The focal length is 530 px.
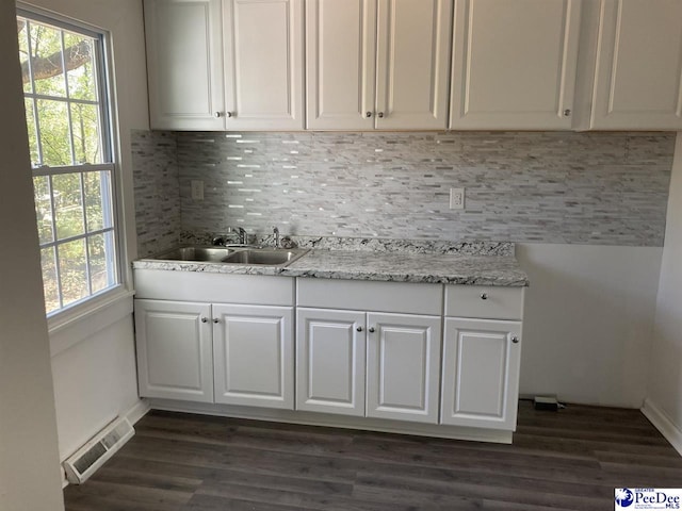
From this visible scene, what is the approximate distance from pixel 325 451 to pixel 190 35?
216 cm

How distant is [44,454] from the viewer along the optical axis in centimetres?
122

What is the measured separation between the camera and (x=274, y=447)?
8.37 feet

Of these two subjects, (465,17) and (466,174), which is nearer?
(465,17)

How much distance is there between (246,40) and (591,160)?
6.12ft

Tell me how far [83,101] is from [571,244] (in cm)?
251

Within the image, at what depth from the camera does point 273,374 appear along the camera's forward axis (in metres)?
2.66

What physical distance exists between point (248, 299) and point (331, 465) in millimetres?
867

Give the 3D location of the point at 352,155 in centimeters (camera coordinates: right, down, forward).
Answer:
(6, -55, 294)

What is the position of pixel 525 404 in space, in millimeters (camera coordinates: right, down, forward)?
(1036, 833, 2990)

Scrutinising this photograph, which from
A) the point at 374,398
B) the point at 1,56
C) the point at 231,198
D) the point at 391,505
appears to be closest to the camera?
the point at 1,56

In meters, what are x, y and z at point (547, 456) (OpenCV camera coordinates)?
(0.96, 0.93, 2.48)

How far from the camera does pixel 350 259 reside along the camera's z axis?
2771 millimetres

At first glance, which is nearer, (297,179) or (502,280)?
(502,280)

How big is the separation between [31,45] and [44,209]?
0.63m

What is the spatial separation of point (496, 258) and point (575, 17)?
119 centimetres

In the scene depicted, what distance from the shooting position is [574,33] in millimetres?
2381

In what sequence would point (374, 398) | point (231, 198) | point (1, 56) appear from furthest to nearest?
point (231, 198)
point (374, 398)
point (1, 56)

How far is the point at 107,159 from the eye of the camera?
253 centimetres

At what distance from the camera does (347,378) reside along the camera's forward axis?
8.52ft

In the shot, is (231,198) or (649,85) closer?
(649,85)

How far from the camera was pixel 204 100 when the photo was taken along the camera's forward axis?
2.73 meters

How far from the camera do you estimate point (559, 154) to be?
279 cm
